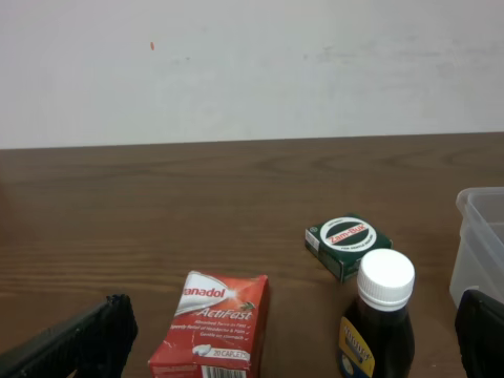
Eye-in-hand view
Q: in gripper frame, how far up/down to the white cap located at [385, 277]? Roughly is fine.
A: Shift 0.05 metres down.
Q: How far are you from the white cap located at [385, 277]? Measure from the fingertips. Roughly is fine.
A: My estimate: 0.10 metres.
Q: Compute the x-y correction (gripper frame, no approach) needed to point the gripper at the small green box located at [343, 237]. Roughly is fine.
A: Go 0.06 metres right and 0.12 metres down.
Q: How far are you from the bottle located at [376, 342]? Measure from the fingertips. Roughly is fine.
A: My estimate: 0.13 metres.
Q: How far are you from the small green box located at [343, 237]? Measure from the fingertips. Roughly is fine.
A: My estimate: 0.26 metres.
